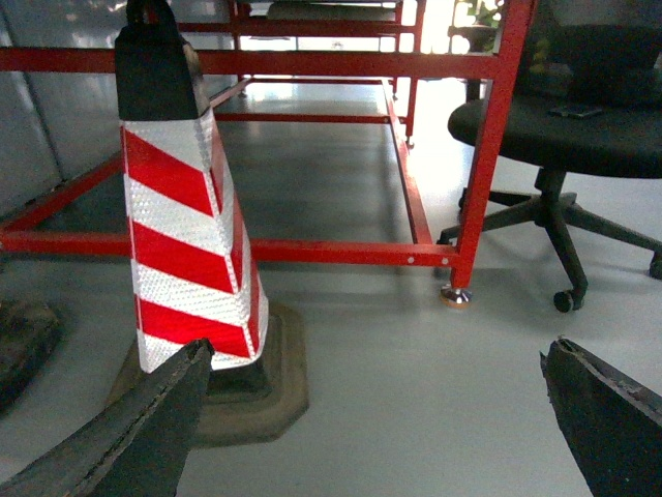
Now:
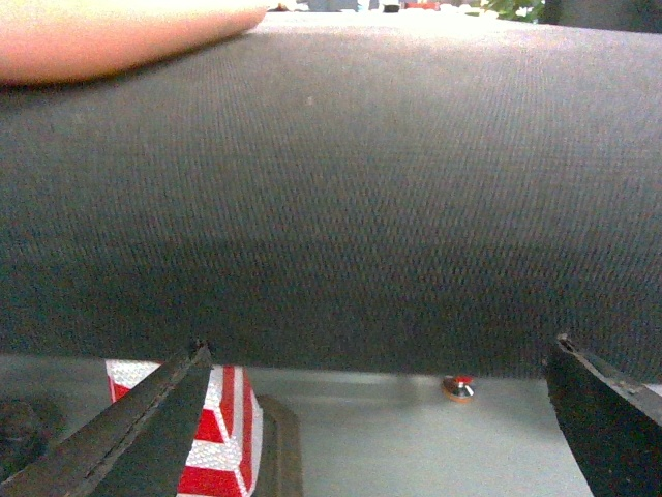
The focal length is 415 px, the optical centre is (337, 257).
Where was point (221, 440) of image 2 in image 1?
[231, 290]
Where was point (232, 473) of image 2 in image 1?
[240, 328]
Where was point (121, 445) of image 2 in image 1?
on the gripper
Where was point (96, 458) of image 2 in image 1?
on the gripper
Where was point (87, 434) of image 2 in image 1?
on the gripper
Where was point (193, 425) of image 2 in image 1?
on the gripper
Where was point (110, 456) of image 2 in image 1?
on the gripper
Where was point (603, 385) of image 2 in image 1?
on the gripper
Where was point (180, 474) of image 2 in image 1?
on the gripper
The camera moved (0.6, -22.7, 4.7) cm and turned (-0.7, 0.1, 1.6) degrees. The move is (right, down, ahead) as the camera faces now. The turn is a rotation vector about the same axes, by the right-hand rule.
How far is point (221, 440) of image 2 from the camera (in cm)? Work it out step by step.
In image 1: (231, 290)
Lens distortion: small
With the camera's turn undone = (231, 290) rotated by (0.7, -0.1, -1.6) degrees = (231, 288)
Parallax in y = 288 - 440 = -152 px
Pixels from centre = 288 - 257 = 31 px
Depth = (focal length · move down - pixels from centre · move ahead) / parallax = (415 · (-22.7) - 31 · 4.7) / (-152) = (-9420.5 - 145.7) / (-152) = -9566.2 / (-152) = 62.9 cm
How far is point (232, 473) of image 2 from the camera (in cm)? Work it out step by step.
In image 1: (240, 328)
Lens distortion: small
With the camera's turn undone = (240, 328) rotated by (0.7, -0.1, -1.6) degrees = (241, 326)
Parallax in y = 326 - 473 = -147 px
Pixels from centre = 326 - 257 = 69 px
Depth = (focal length · move down - pixels from centre · move ahead) / parallax = (415 · (-22.7) - 69 · 4.7) / (-147) = (-9420.5 - 324.3) / (-147) = -9744.8 / (-147) = 66.3 cm
